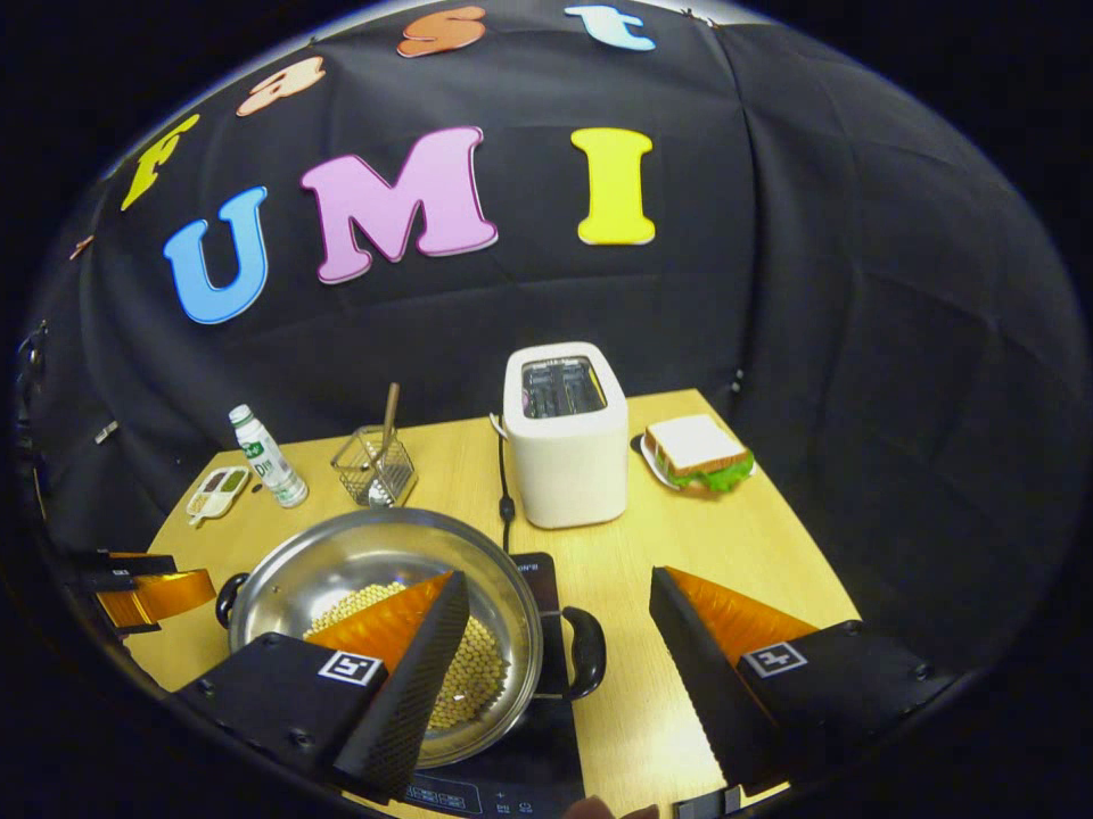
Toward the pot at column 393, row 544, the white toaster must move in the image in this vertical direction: down.
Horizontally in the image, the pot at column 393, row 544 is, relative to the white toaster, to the left.
